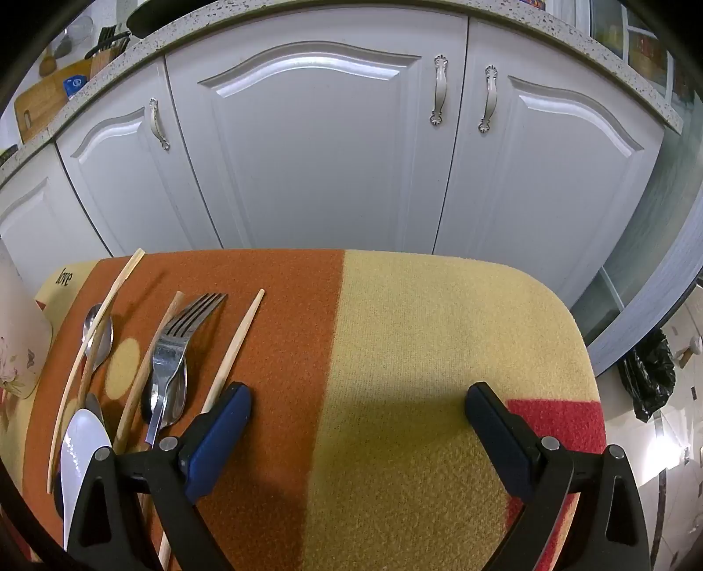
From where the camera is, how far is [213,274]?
159 mm

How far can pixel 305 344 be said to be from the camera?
0.421ft

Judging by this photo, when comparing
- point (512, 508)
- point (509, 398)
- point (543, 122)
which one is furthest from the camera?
point (543, 122)

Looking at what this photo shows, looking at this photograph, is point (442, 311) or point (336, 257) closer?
point (442, 311)

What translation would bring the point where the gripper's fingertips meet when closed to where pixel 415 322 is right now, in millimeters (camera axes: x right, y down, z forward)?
(30, -31, 5)

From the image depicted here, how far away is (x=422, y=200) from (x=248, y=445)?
1.390 ft

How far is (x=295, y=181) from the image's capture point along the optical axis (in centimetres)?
40.3

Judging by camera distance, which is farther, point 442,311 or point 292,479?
point 442,311

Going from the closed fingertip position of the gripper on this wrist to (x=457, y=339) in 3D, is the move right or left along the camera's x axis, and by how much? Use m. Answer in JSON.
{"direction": "right", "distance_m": 0.051}

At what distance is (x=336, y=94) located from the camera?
28.0cm

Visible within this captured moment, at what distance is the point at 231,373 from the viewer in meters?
0.12

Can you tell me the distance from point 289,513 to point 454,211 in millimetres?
464

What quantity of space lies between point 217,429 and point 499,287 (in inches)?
6.37

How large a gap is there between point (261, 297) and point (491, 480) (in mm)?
146

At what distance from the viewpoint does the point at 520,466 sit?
61 millimetres

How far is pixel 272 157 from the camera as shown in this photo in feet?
1.21

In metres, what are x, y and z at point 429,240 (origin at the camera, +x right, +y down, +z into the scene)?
(0.140, -0.132, 0.476)

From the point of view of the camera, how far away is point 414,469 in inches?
3.68

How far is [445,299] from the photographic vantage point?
0.469 ft

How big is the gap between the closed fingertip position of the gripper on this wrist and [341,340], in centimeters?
2.4

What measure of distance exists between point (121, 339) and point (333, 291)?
14.8cm

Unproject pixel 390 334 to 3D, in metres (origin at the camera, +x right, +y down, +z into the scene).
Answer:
(0.018, 0.011, 0.131)

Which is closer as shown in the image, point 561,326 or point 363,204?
point 561,326

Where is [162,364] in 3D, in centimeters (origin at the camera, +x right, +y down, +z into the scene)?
(-9.2, 2.5, 10.5)

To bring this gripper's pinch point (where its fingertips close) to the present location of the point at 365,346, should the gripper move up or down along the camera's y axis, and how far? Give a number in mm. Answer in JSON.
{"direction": "up", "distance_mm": 20}

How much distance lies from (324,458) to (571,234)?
587 millimetres

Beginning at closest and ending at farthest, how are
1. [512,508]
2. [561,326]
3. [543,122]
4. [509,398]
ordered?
1. [512,508]
2. [509,398]
3. [561,326]
4. [543,122]
